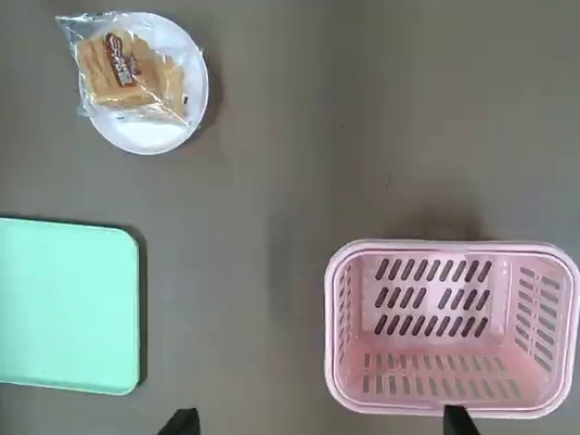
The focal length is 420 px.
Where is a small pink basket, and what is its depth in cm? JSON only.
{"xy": [437, 324], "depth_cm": 61.3}
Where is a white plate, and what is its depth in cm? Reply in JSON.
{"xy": [143, 138], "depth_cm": 59.5}
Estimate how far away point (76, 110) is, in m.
0.600
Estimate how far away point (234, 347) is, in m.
0.641
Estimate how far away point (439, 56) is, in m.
0.549
